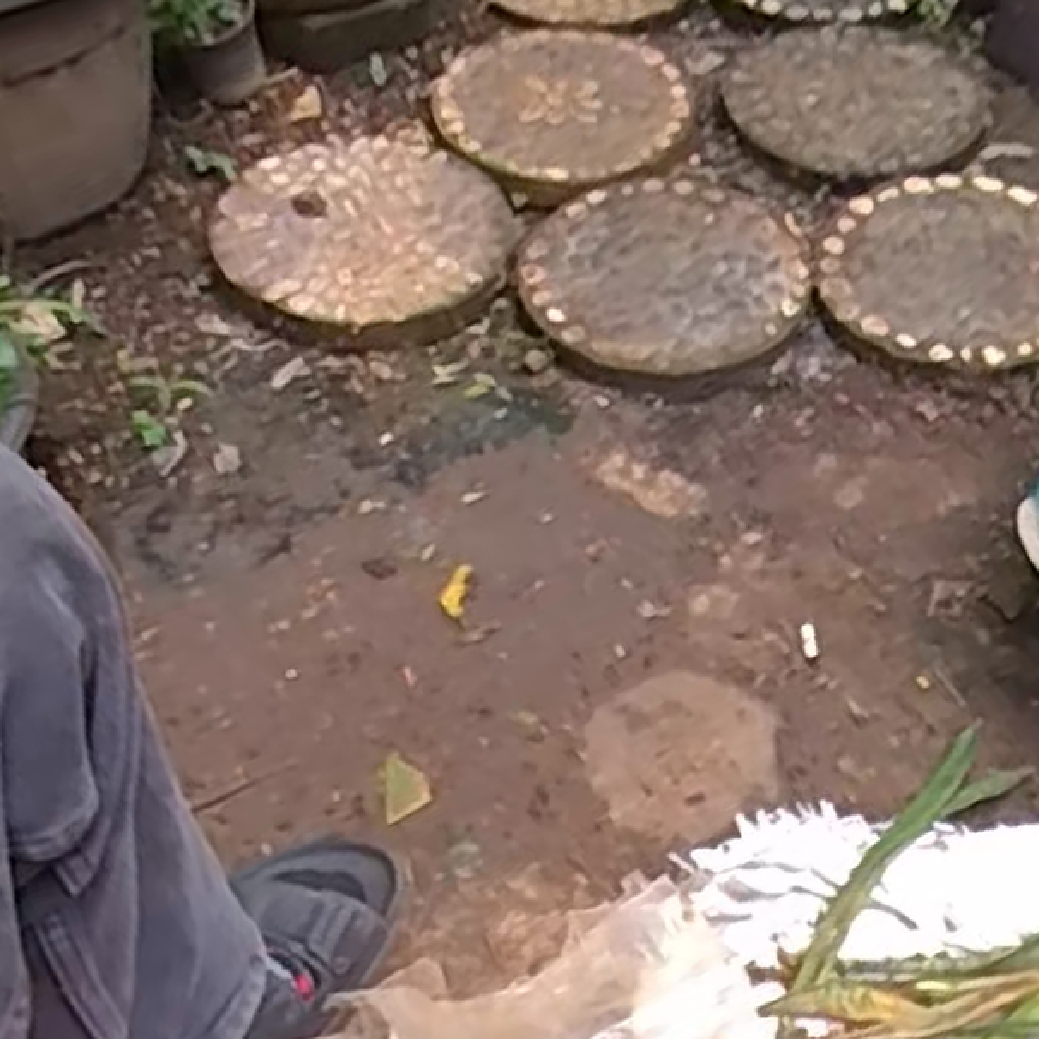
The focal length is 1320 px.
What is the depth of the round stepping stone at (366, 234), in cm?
115.4
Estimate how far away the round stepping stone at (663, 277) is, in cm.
116.0
